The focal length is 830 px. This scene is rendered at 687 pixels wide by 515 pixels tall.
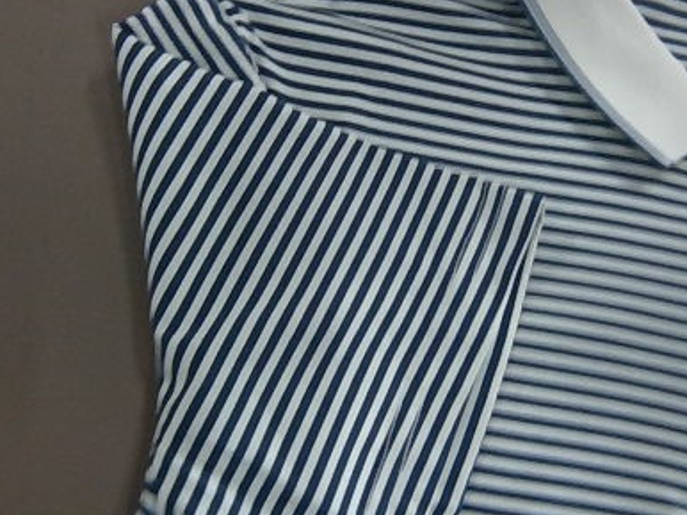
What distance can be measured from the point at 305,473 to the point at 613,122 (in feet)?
0.551

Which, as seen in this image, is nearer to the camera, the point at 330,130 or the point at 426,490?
the point at 426,490

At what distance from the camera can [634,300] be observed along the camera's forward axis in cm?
29.0

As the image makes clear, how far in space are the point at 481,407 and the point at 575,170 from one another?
9.6 centimetres

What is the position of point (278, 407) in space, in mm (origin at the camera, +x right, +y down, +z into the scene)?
(-21, 48, 268)

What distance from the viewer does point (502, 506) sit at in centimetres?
26.7

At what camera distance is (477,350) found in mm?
277

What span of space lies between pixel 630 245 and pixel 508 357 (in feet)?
0.214

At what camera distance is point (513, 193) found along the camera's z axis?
289 millimetres

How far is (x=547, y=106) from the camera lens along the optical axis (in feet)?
1.018

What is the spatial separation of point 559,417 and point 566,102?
119 millimetres

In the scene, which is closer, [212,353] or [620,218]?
[212,353]

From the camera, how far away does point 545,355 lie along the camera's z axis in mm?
280

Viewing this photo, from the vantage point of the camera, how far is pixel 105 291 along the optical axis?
0.276 m

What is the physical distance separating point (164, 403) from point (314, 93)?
0.389 ft

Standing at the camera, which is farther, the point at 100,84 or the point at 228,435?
the point at 100,84

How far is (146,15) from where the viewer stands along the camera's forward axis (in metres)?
0.288

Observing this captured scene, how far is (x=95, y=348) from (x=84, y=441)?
0.029 meters

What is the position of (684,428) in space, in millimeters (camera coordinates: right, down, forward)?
(114, 57, 277)

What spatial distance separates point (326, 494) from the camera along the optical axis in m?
0.262

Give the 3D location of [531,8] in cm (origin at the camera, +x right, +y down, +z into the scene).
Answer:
(7.1, -9.4, 30.6)
